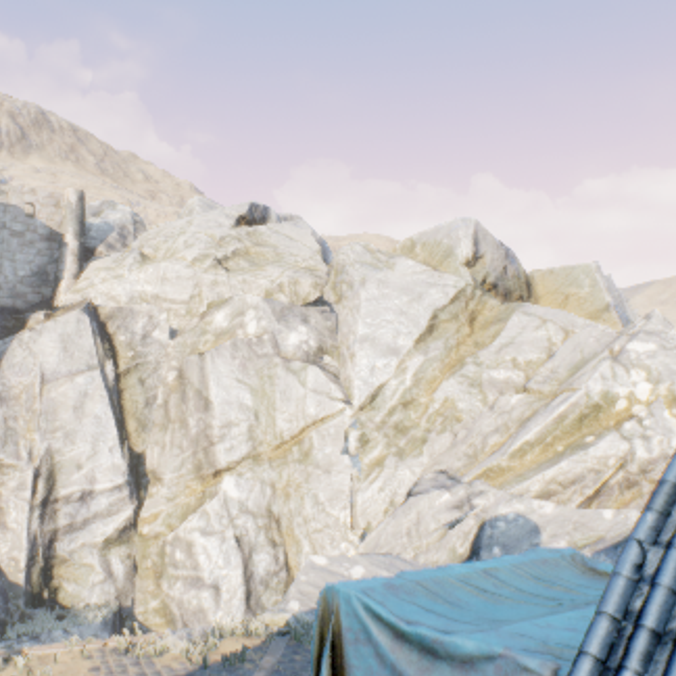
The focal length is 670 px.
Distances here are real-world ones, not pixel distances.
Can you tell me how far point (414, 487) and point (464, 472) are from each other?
1993 mm

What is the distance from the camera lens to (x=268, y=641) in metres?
13.3

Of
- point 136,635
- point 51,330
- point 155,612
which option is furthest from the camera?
point 51,330

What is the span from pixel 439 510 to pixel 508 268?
48.0 ft

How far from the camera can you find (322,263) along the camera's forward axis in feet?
108

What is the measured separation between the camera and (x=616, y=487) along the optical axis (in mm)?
18858

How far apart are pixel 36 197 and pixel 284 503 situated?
19418 mm

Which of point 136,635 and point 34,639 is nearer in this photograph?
point 136,635

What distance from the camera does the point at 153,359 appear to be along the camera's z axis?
99.3 ft

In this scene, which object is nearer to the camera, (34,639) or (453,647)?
(453,647)

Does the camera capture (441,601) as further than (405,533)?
No

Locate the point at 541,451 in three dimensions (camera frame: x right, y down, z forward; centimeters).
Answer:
(562, 313, 2027)

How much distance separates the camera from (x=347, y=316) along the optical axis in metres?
28.3

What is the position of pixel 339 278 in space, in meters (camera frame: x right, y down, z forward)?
(-0.11, -2.82, 30.87)

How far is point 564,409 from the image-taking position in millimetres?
20084

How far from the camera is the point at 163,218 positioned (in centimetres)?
7081

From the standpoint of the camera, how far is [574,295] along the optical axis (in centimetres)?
3183

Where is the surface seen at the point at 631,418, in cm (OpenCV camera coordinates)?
(774, 206, 1947)

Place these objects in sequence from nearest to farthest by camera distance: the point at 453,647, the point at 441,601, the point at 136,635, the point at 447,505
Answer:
the point at 453,647 < the point at 441,601 < the point at 136,635 < the point at 447,505

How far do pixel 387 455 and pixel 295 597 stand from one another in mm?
9729

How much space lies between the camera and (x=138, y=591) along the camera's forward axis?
1006 inches

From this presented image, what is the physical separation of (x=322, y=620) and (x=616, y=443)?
571 inches

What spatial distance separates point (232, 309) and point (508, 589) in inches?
954
